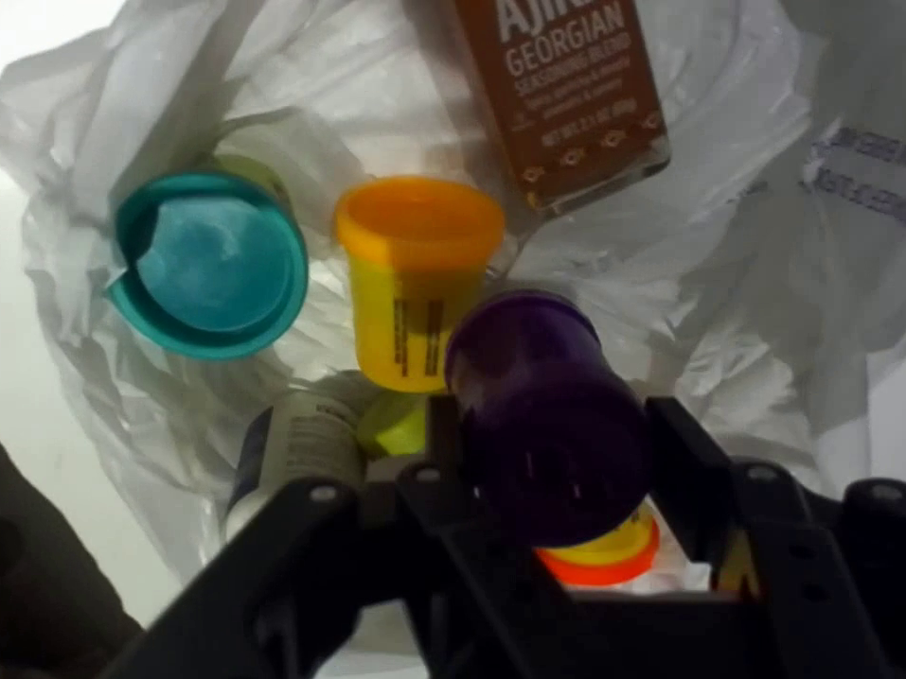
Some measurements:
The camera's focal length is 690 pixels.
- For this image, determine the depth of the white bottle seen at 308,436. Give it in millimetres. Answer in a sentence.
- The camera is separated from the white bottle seen at 308,436 by 224 mm.
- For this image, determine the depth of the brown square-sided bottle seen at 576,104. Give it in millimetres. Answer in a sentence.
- The camera is separated from the brown square-sided bottle seen at 576,104 by 178 mm.
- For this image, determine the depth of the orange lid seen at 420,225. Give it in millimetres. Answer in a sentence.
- The camera is separated from the orange lid seen at 420,225 by 196 mm.
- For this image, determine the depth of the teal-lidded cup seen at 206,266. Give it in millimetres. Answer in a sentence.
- The camera is separated from the teal-lidded cup seen at 206,266 by 180 mm.
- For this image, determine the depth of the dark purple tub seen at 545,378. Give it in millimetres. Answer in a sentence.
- The camera is separated from the dark purple tub seen at 545,378 by 145 mm.
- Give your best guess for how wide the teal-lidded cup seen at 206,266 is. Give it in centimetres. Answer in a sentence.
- The span of the teal-lidded cup seen at 206,266 from edge to edge is 4.6 cm.
